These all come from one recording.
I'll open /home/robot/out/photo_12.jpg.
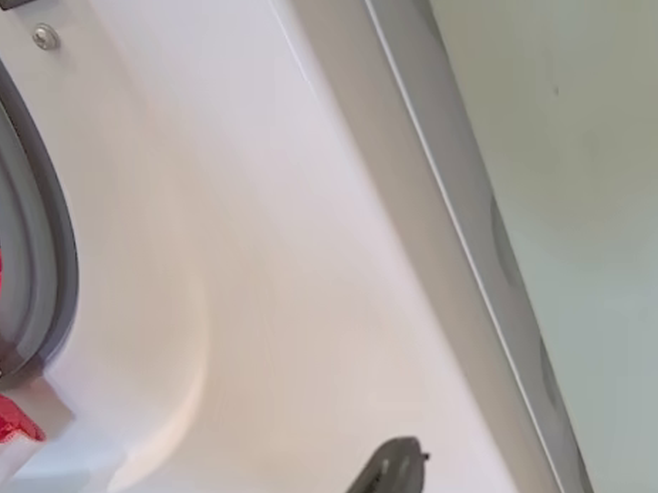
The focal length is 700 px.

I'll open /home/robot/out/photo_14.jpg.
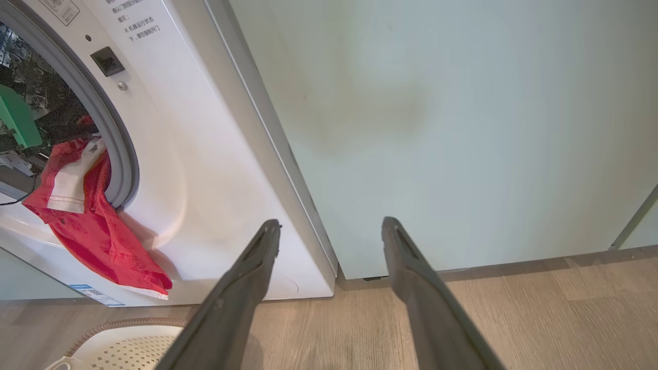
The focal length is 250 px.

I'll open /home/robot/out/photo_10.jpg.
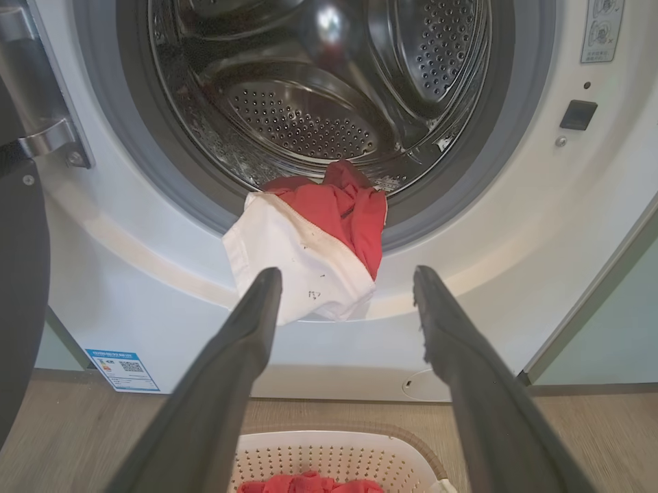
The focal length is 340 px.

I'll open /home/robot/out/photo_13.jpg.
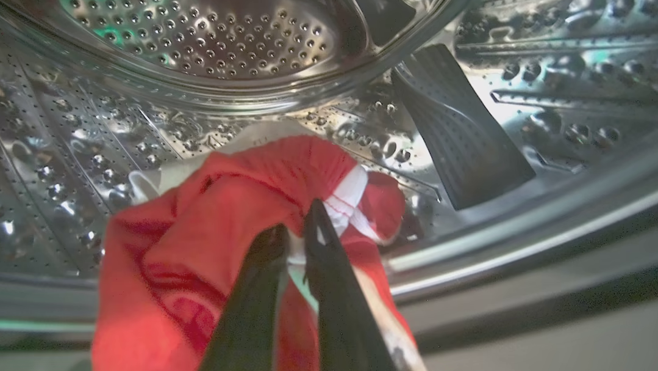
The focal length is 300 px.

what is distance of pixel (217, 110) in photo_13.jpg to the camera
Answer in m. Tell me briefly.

0.330 meters.

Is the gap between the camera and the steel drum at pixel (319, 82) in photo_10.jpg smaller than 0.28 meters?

nope

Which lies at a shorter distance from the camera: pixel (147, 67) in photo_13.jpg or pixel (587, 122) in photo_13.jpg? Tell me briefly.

Pixel (587, 122) in photo_13.jpg is nearer.

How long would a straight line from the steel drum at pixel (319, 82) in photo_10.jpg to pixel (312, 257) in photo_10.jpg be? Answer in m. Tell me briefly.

Roughly 0.396 meters in a straight line.

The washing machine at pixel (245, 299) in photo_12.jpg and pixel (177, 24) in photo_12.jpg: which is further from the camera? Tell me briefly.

the washing machine at pixel (245, 299) in photo_12.jpg

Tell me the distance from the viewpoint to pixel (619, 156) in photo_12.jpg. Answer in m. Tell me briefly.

Depth: 0.220 meters.

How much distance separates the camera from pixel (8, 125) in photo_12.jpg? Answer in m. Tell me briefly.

That's 0.323 meters.

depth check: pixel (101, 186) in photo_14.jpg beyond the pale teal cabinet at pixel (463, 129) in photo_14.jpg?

yep

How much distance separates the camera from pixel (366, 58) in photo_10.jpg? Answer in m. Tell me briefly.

That's 0.535 meters.

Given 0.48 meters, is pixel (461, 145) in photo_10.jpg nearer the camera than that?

yep

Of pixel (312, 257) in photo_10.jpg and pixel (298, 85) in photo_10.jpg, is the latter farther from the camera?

yep

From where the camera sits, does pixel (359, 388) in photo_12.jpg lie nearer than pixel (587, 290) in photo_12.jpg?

nope

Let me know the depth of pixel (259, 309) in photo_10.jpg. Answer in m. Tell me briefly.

0.086 meters from the camera.

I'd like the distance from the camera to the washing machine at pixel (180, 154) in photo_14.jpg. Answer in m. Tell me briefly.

Maybe 0.265 meters.

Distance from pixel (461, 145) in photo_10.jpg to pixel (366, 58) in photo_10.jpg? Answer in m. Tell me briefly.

Approximately 0.338 meters.

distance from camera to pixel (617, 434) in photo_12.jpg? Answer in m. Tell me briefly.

It's roughly 0.294 meters from the lens.

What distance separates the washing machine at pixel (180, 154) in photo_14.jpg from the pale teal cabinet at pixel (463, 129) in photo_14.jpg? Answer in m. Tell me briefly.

They're about 0.292 meters apart.

